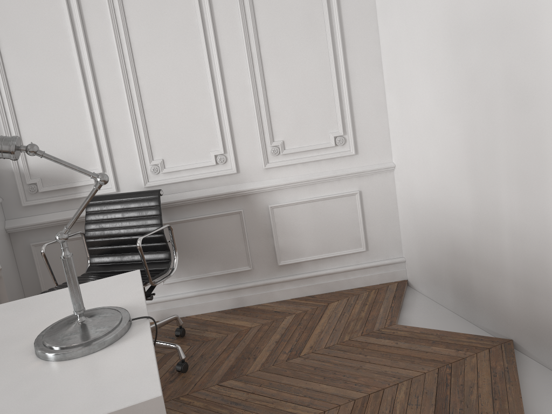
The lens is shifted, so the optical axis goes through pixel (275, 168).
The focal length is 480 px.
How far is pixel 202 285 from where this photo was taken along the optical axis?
3.12 meters

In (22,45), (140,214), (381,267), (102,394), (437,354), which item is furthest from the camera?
(381,267)

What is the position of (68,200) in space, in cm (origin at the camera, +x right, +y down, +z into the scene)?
(-129, 20, 297)

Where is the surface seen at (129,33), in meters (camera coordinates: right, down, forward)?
(-0.87, -0.80, 2.84)

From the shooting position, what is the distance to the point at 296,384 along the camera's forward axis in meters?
2.25

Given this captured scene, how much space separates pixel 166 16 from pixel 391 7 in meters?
1.32

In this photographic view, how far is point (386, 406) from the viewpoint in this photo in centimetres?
201

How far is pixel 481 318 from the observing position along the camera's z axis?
99.8 inches

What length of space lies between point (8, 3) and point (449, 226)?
2823 millimetres

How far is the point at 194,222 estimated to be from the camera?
3.04m

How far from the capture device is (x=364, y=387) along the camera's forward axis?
215cm

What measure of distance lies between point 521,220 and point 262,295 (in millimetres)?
1661

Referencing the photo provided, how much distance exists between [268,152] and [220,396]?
1.41 m

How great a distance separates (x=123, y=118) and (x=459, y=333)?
225 cm

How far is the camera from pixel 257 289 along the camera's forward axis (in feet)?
10.3

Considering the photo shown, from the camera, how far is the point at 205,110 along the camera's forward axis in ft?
9.63

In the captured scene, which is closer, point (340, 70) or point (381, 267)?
point (340, 70)

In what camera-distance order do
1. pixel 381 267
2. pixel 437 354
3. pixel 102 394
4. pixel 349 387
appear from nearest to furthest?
pixel 102 394 < pixel 349 387 < pixel 437 354 < pixel 381 267

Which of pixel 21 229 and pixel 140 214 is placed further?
pixel 21 229

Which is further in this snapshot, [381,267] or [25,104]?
[381,267]

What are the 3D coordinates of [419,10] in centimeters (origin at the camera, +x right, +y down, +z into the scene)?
(76, -83, 252)

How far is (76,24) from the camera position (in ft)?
9.21

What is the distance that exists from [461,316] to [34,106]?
2787 mm
